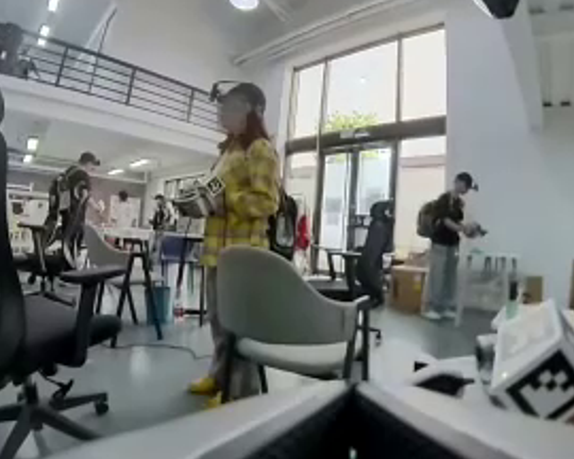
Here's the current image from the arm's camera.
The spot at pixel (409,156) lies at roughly 15.9 feet from the camera.
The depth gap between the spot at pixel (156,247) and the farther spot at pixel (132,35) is 5.2 feet.
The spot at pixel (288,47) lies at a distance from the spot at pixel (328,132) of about 7.0 feet.
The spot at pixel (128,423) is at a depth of 4.0 feet.
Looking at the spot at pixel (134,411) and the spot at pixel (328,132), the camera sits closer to the spot at pixel (134,411).
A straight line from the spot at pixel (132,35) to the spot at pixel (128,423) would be 22.6 feet long.
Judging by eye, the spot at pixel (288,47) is 20.5 feet from the camera.
